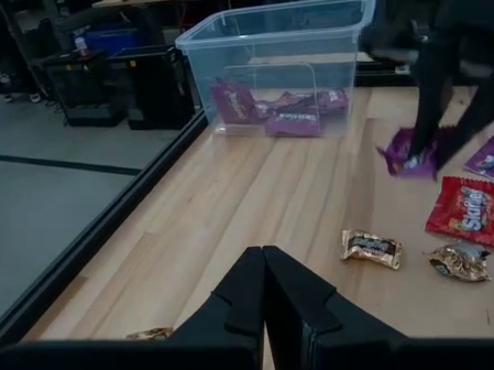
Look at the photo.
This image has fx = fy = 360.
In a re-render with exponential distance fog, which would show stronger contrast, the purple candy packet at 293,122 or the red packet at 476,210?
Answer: The red packet
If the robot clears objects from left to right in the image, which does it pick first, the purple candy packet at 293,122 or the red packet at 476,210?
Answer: The purple candy packet
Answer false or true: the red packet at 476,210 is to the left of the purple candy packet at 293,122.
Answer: False
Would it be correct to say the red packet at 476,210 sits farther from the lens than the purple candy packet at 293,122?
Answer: No
